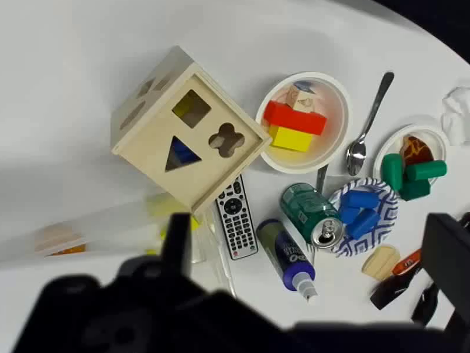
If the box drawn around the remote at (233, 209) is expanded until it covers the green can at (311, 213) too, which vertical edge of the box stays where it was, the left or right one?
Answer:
left
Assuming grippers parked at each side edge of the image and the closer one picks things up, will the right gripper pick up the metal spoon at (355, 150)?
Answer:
yes
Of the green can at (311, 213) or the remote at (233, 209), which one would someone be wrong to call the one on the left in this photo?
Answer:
the green can
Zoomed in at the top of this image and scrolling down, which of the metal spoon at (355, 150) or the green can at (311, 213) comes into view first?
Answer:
the metal spoon
